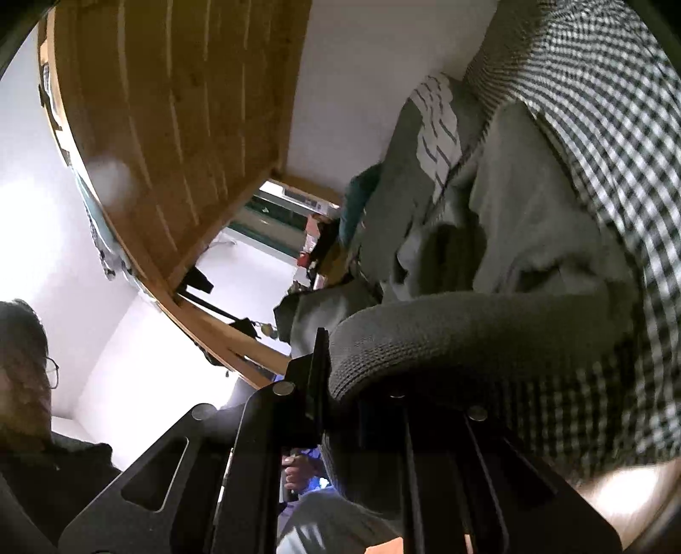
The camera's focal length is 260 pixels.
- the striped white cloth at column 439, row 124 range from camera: 55.9 cm
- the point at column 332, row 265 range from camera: 153.0 cm
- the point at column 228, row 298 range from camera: 251.8 cm
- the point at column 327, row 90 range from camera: 117.4 cm
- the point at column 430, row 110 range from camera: 70.8 cm
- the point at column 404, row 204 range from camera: 75.0 cm
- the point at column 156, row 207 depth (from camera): 83.3 cm
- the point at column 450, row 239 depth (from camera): 29.5 cm
